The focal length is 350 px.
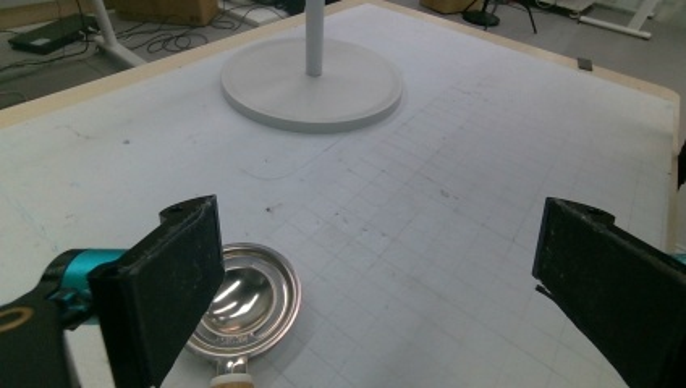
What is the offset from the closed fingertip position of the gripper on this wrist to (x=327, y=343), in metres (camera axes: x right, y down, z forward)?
(-0.019, 0.079, 0.088)

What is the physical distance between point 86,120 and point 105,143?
4.7 centimetres

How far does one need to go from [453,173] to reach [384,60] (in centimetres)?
20.6

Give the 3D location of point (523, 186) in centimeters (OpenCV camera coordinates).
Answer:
(16.2, -0.6, 31.4)

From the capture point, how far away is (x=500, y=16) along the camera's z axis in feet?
8.603

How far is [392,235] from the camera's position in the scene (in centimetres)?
26.2

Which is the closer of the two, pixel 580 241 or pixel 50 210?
pixel 580 241

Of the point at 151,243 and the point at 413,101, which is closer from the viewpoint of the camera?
the point at 151,243

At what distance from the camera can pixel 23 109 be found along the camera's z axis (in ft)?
1.103

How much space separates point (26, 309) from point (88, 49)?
2168mm

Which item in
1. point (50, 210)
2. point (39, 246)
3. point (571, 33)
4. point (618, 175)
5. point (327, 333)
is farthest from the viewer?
point (571, 33)

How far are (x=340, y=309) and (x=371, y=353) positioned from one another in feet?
0.103

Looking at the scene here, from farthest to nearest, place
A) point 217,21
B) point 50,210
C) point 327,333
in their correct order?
point 217,21 → point 50,210 → point 327,333

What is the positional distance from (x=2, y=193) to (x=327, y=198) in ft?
0.795

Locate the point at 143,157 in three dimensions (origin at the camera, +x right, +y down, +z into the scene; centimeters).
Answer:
(-17.2, -3.1, 30.0)

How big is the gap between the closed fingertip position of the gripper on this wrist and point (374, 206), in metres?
0.169

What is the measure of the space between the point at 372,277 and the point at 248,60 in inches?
12.26

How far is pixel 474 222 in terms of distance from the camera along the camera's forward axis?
278mm

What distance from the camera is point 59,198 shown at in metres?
0.261

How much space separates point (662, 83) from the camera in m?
2.025

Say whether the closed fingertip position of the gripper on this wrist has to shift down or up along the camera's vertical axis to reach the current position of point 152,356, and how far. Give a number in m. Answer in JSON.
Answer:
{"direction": "down", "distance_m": 0.022}

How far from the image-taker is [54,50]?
1.666 meters

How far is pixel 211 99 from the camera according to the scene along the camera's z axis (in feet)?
1.226

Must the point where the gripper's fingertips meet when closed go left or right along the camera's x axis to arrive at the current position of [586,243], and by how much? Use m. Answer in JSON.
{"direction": "right", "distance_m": 0.042}

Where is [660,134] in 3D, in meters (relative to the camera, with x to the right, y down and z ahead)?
(0.368, -0.068, 0.404)

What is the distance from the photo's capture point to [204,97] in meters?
0.374
